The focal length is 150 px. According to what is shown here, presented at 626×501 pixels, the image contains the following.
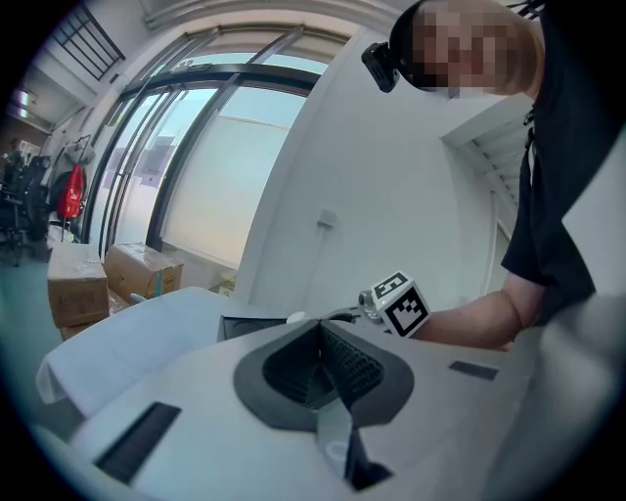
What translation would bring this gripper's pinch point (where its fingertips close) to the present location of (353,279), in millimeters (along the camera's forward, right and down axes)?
(724, 214, 121)

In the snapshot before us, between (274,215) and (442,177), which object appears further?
(442,177)

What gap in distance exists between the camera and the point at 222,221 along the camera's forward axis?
1029 millimetres

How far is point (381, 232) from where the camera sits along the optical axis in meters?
0.854

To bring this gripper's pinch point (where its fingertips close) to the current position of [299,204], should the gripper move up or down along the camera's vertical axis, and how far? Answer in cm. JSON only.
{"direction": "up", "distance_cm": 30.0}

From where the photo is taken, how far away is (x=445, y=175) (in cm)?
93.9

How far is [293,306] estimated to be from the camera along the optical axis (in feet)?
2.575

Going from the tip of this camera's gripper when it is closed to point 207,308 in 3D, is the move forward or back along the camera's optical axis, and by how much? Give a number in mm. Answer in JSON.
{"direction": "forward", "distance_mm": 327}

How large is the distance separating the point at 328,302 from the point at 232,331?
1.958 feet

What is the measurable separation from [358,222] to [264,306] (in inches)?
27.99

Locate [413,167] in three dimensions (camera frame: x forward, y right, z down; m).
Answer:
(0.883, 0.714, -0.597)

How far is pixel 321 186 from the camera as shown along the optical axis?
792 millimetres

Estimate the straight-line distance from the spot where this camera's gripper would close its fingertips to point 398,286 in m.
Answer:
0.132

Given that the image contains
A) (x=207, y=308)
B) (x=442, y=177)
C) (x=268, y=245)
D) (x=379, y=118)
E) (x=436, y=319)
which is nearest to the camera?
(x=436, y=319)

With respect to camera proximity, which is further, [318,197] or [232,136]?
[232,136]

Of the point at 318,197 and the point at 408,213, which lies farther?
the point at 408,213

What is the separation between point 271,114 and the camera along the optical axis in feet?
3.425

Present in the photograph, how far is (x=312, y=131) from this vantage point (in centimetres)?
77.2

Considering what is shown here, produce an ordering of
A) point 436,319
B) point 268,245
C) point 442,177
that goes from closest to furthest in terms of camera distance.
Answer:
point 436,319 < point 268,245 < point 442,177

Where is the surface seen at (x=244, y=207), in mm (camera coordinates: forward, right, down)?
(1044, -544, -318)

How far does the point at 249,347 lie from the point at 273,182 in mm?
810

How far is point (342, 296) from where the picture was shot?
826 mm

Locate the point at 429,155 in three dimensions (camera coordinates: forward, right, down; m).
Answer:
(0.910, 0.940, -0.776)

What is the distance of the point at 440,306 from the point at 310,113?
173.1 centimetres

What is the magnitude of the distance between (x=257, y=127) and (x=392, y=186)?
121.7 centimetres

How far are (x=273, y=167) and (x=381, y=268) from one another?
0.864 metres

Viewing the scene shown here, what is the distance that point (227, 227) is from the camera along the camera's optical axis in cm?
103.6
